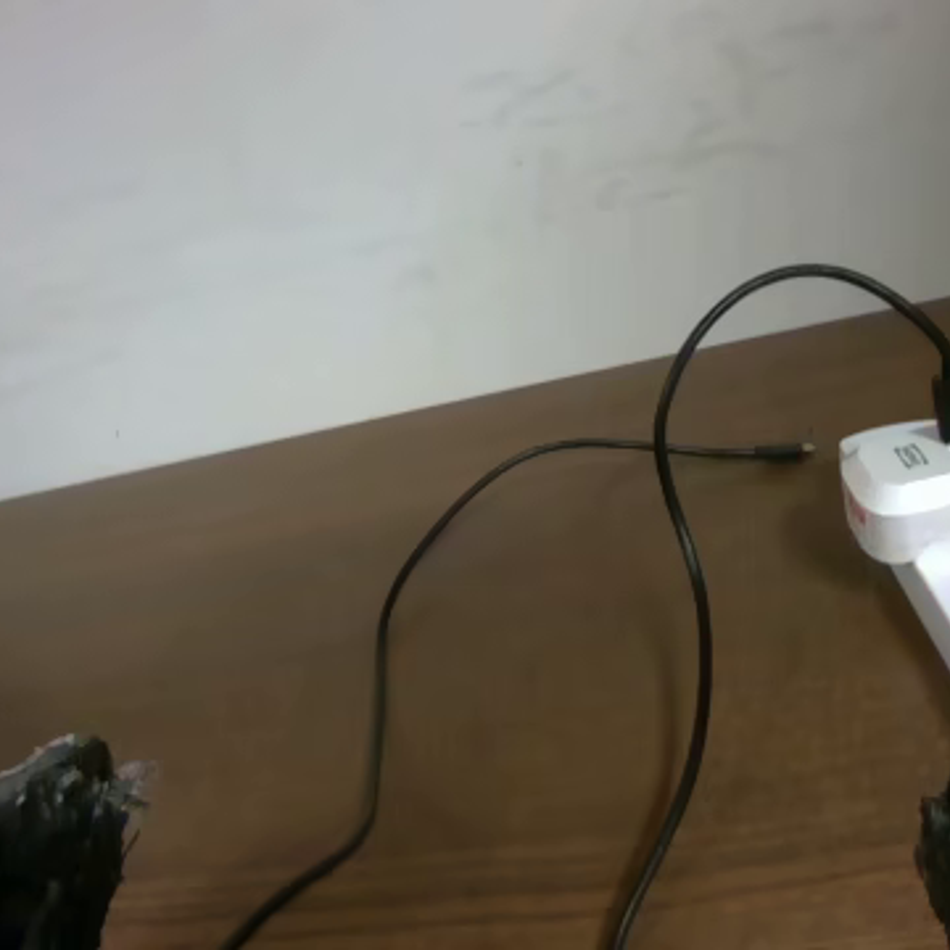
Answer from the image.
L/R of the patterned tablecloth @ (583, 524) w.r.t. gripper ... Can't see any patterned tablecloth
